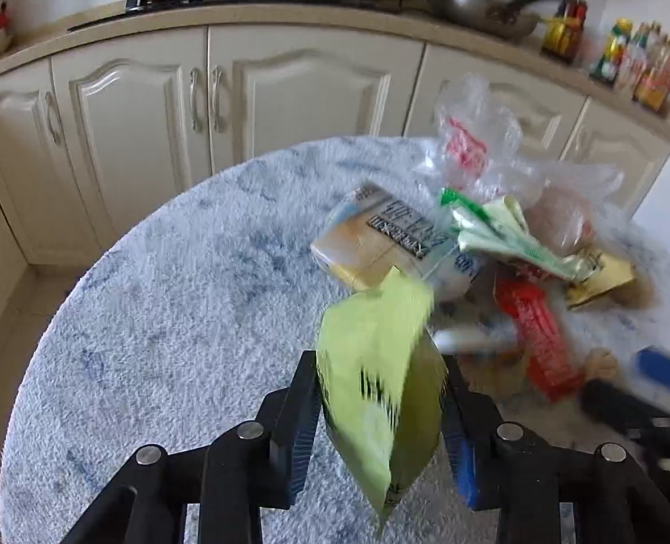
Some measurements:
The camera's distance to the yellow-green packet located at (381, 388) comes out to 8.5 cm.
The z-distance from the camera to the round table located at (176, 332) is 15.1 cm.
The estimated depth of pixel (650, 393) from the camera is 14.0 cm.
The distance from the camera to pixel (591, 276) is 16.9 cm.
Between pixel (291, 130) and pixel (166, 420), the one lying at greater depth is pixel (291, 130).
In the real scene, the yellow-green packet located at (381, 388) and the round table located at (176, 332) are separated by 10.7 cm, point to point.
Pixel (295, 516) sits 10.3 cm from the camera.
